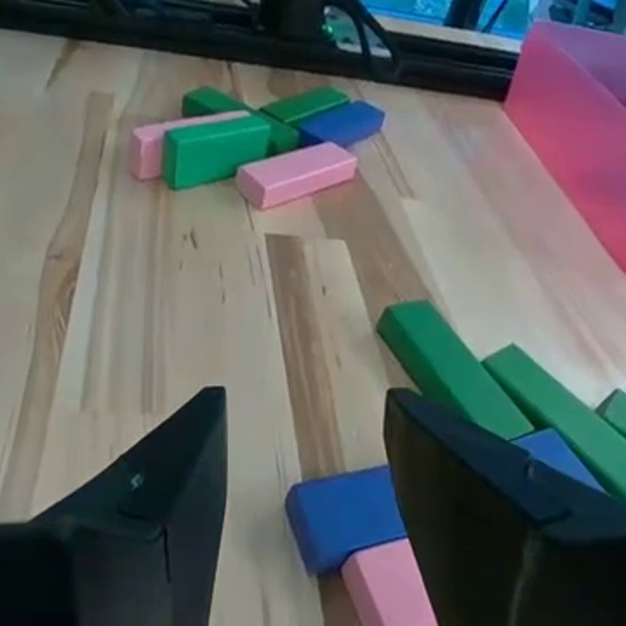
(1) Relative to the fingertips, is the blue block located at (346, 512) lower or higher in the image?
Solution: Lower.
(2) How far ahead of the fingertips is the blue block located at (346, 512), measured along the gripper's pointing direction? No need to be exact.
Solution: About 5 cm.
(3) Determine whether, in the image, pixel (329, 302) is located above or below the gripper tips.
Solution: Above.
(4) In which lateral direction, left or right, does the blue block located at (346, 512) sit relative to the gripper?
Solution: Right.
